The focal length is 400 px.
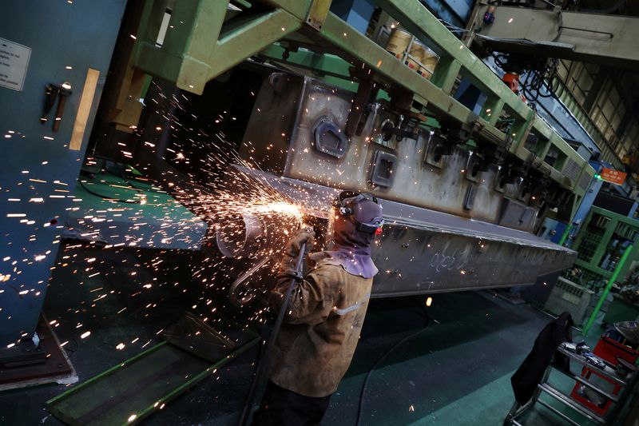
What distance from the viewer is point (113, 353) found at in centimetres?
256

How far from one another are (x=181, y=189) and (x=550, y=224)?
8.27 metres

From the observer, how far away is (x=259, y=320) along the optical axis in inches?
142

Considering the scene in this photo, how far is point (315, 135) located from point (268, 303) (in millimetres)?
1270

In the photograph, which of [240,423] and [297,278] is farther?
[240,423]

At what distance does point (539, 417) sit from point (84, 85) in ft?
15.2

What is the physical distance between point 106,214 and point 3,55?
316cm

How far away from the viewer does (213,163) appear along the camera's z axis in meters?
3.24

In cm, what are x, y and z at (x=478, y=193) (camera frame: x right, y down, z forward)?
(184, -23, 464)

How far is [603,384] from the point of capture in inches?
181

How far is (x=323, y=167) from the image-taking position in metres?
2.89

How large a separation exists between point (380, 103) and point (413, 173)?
825 mm

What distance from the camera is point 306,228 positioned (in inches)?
82.7

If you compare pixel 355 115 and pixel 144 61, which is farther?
pixel 355 115

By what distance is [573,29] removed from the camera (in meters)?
4.38

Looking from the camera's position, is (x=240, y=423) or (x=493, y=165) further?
(x=493, y=165)

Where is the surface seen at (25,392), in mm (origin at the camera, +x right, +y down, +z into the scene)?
(-1510, 924, 2070)

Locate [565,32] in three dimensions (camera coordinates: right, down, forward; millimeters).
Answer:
(2750, -2015, 4492)

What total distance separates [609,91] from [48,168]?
19.0 meters

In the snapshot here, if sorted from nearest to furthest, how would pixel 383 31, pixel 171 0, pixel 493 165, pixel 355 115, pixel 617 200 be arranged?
pixel 171 0
pixel 355 115
pixel 383 31
pixel 493 165
pixel 617 200

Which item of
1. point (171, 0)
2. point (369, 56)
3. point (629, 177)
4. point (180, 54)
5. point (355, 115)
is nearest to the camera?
point (180, 54)

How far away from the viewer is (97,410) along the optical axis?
2031mm

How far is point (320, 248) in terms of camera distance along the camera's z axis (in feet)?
7.25
